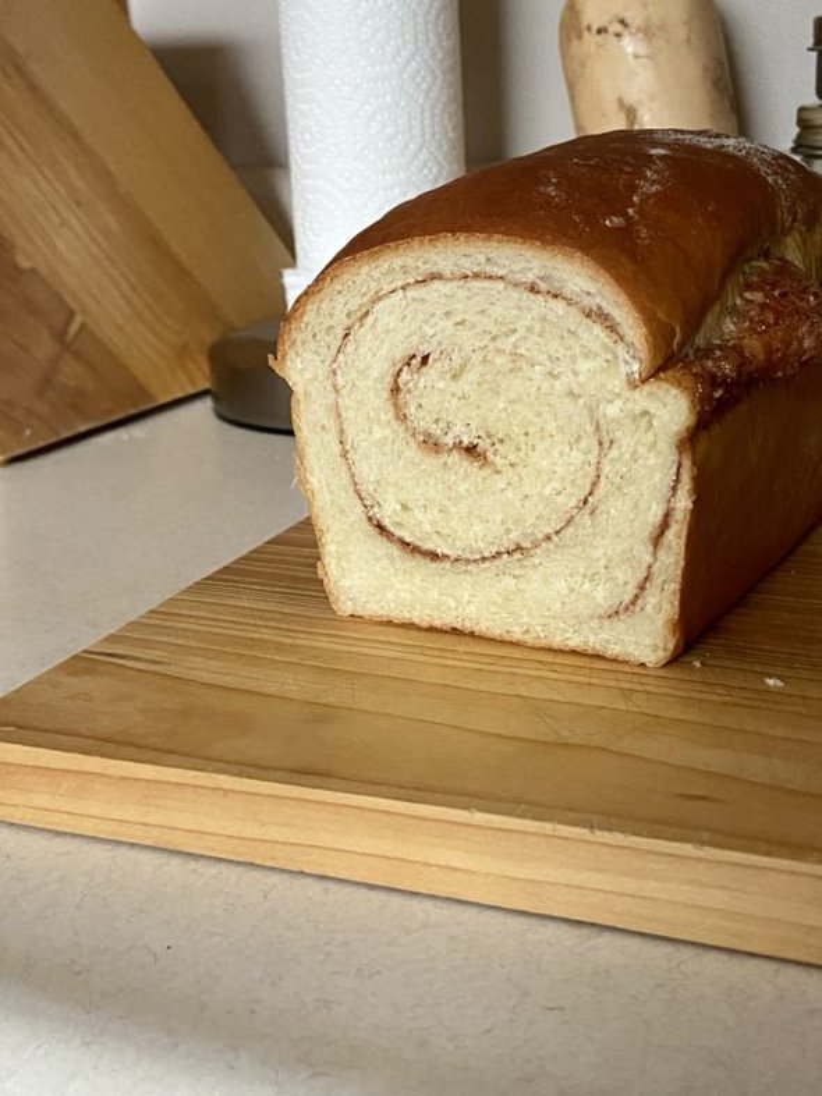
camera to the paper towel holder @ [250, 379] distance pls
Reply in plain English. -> 1.3 m, roughly.
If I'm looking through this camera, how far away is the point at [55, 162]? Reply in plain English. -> The camera is 1.3 m from the point at [55, 162].
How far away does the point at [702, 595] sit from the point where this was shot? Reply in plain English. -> It's about 0.9 m away.
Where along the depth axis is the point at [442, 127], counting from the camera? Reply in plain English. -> About 1.3 m.
